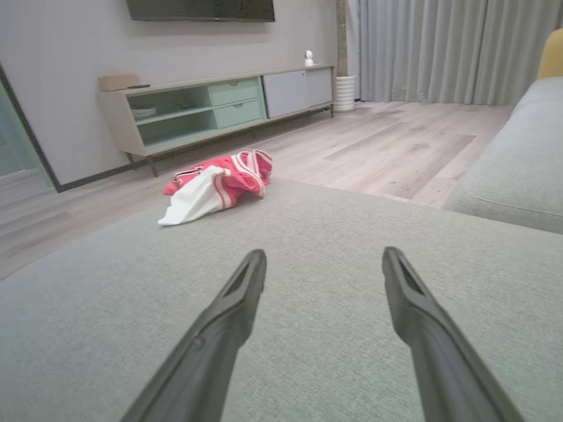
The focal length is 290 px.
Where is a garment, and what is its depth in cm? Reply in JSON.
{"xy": [216, 185], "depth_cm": 43.3}
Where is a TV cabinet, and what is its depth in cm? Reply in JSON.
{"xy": [209, 108], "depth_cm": 197.0}
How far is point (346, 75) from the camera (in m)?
3.160
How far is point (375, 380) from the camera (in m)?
0.187
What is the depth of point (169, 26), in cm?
190.8
